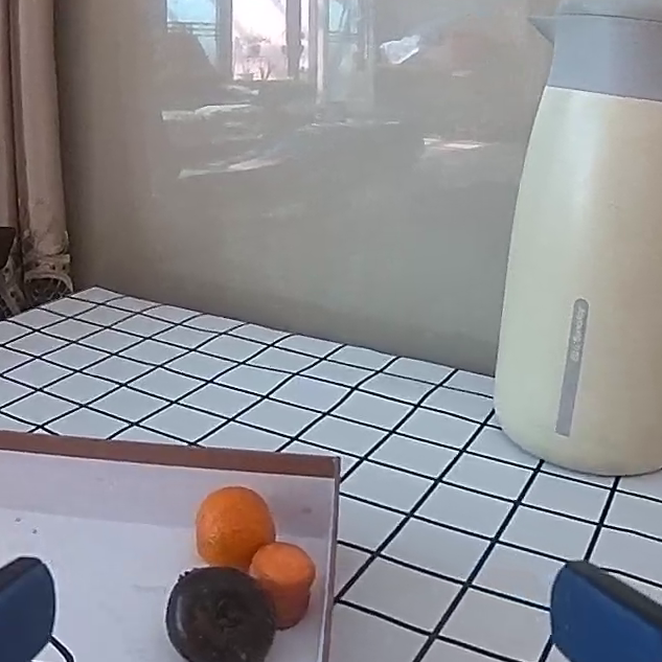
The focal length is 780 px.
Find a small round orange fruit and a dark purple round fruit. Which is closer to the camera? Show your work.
Small round orange fruit: pixel (233, 520), depth ~ 33.5 cm
Dark purple round fruit: pixel (222, 623), depth ~ 28.6 cm
Comparison: 28.6 < 33.5
Answer: dark purple round fruit
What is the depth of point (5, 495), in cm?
38.3
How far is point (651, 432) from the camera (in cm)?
41.9
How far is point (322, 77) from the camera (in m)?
0.594
